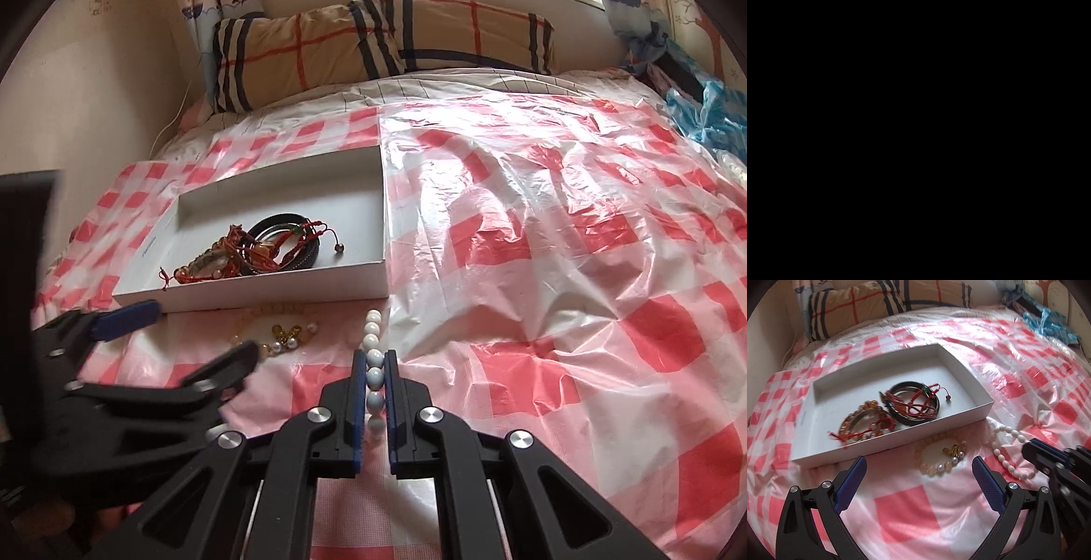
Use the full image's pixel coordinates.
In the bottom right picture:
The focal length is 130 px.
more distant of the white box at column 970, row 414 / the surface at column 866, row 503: the white box at column 970, row 414
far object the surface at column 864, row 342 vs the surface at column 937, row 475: the surface at column 864, row 342
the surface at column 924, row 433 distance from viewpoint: 146 mm
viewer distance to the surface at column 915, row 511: 107 mm
